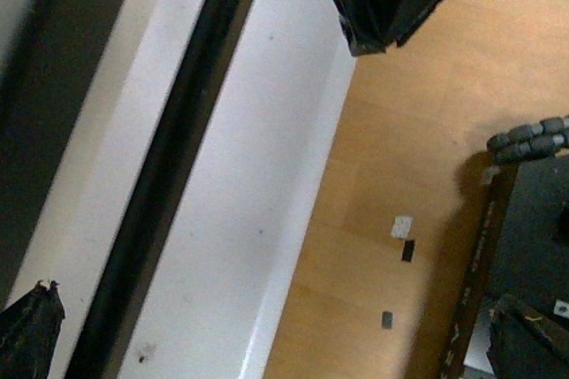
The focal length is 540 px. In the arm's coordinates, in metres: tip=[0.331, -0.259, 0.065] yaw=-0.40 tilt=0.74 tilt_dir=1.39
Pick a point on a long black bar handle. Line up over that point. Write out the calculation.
Long black bar handle: at (211, 22)
Going straight down, the gripper lands at: (294, 285)
Offset right in the picture ≈ -0.011 m
Offset up in the picture ≈ 0.054 m
Picture right, in the arm's axes = (cos(yaw), sin(yaw)) = (cos(-0.40), sin(-0.40)) = (0.921, -0.389)
Picture up, in the arm's axes = (-sin(yaw), cos(yaw)) = (0.389, 0.921)
Move = offset right × picture right + offset up × picture up = -0.011 × (0.921, -0.389) + 0.054 × (0.389, 0.921) = (0.011, 0.054) m
New position = tip + move = (0.331, -0.259) + (0.011, 0.054) = (0.342, -0.205) m
Distance to move = √(0.011² + 0.054²) = 0.055 m
Lined up already (within 0.02 m)? 0.055 ≥ 0.02, so no
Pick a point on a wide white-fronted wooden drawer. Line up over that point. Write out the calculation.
Wide white-fronted wooden drawer: at (246, 225)
Going straight down, the gripper lands at: (294, 285)
Offset right in the picture ≈ -0.023 m
Offset up in the picture ≈ 0.028 m
Picture right, in the arm's axes = (cos(yaw), sin(yaw)) = (cos(-0.40), sin(-0.40)) = (0.921, -0.389)
Picture up, in the arm's axes = (-sin(yaw), cos(yaw)) = (0.389, 0.921)
Move = offset right × picture right + offset up × picture up = -0.023 × (0.921, -0.389) + 0.028 × (0.389, 0.921) = (-0.010, 0.035) m
New position = tip + move = (0.331, -0.259) + (-0.010, 0.035) = (0.321, -0.224) m
Distance to move = √((-0.010)² + 0.035²) = 0.036 m
Lined up already (within 0.02 m)? 0.036 ≥ 0.02, so no
